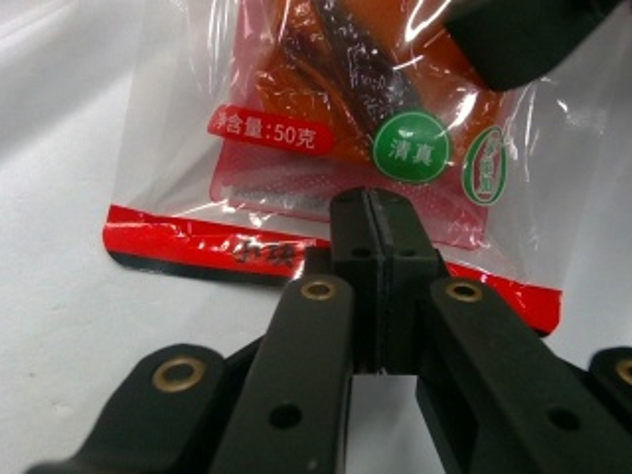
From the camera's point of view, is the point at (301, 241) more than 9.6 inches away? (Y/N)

N

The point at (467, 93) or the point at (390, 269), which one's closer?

the point at (390, 269)

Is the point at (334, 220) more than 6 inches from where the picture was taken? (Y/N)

N

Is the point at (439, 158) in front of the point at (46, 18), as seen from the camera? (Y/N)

Y

